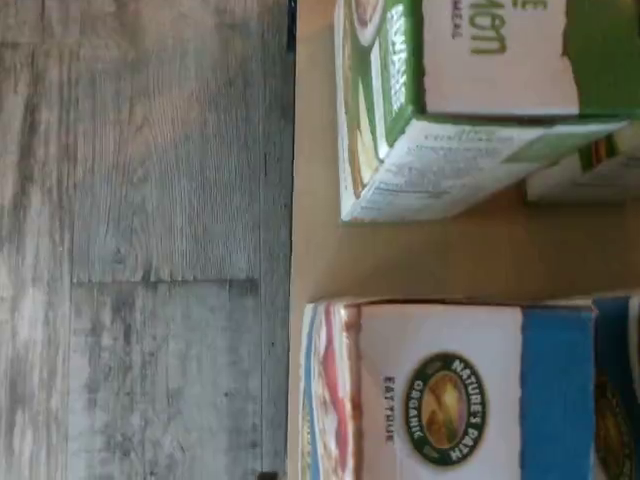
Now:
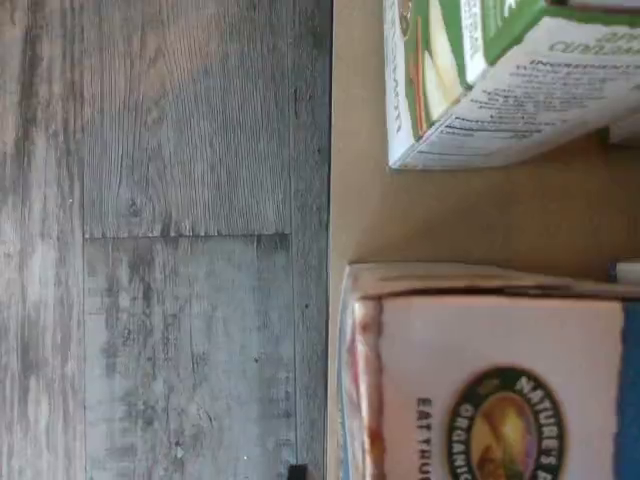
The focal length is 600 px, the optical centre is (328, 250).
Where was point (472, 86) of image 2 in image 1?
[383, 160]
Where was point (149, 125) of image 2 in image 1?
[135, 183]
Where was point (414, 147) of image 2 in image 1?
[357, 203]
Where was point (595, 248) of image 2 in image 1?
[517, 290]
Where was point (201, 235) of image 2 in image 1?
[178, 280]
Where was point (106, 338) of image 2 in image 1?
[89, 374]
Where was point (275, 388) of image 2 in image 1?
[243, 420]
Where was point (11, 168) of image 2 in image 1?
[8, 220]
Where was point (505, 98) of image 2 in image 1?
[409, 169]
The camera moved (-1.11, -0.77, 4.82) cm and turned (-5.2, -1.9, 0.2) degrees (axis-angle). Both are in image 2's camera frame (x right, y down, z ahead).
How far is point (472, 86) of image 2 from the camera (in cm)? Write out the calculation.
In image 1: (383, 160)
Lens distortion: small
With the camera's turn undone = (383, 160) rotated by (5.2, 1.9, -0.2) degrees = (404, 103)
Parallax in x = 404 − 472 = -68 px
Pixels from centre = 404 − 328 = 76 px
Depth = (focal length × move right − pixels from centre × move ahead) / parallax = (600 × (-1.11) − 76 × 4.82) / (-68) = (-666 − 366.32) / (-68) = -1032.32 / (-68) = 15.2 cm
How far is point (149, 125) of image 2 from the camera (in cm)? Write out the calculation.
In image 1: (135, 183)
Lens distortion: small
With the camera's turn undone = (135, 183) rotated by (5.2, 1.9, -0.2) degrees = (154, 129)
Parallax in x = 154 − 149 = 5 px, too small to triangulate
Estimated depth ≈ 38.9 cm
